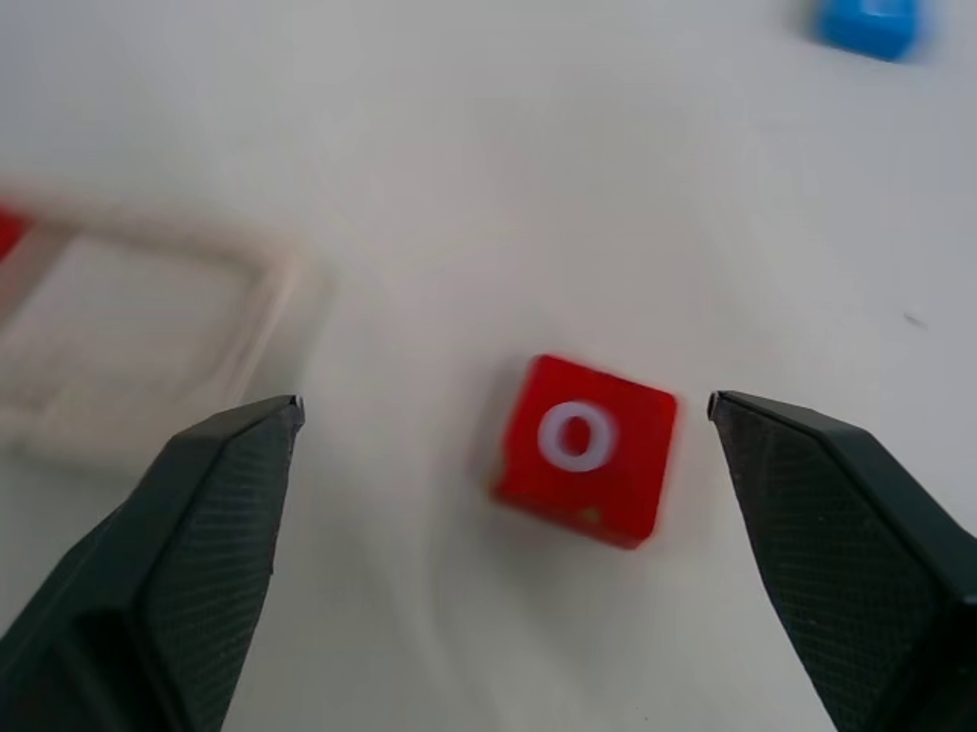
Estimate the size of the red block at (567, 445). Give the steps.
Real span ≈ 3.1 cm
Endpoints: (509, 426), (663, 476)
Span in pixels = sqrt((663 - 509)^2 + (476 - 426)^2) = 162 px
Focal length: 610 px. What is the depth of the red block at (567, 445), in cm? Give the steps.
Depth = focal length * real span / span in pixels = 610 * 3.1 / 162 = 11.7 cm
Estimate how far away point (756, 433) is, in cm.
8.9
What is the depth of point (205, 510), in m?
0.067
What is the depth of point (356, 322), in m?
0.143
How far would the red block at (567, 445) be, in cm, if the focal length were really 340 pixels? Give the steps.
Depth = focal length * real span / span in pixels = 340 * 3.1 / 162 = 6.5 cm
